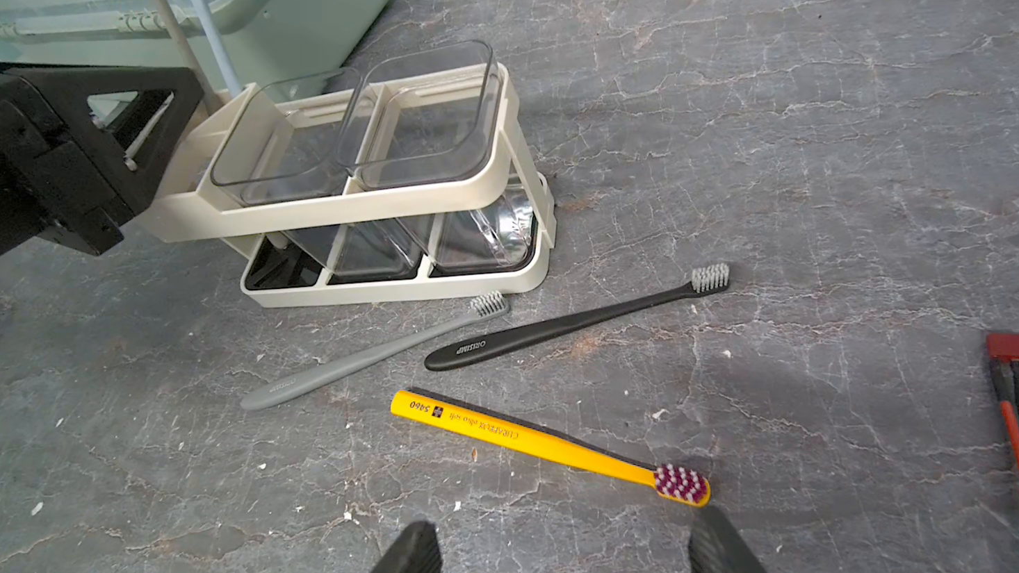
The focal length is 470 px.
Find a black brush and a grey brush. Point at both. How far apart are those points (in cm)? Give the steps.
Black brush: pixel (476, 349), depth ≈ 28.1 cm
Grey brush: pixel (490, 306), depth ≈ 29.1 cm
Gap in the image plane ≈ 2.5 cm
Depth gap = 29.1 - 28.1 = 1.0 cm
Distance = √(gap in the image plane² + depth gap²) = √(2.5² + 1.0²) = 2.7 cm
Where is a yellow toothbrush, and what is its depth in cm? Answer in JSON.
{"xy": [675, 483], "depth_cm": 21.0}
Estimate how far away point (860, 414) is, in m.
0.22
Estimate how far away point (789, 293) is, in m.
0.26
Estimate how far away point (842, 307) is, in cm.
24.7
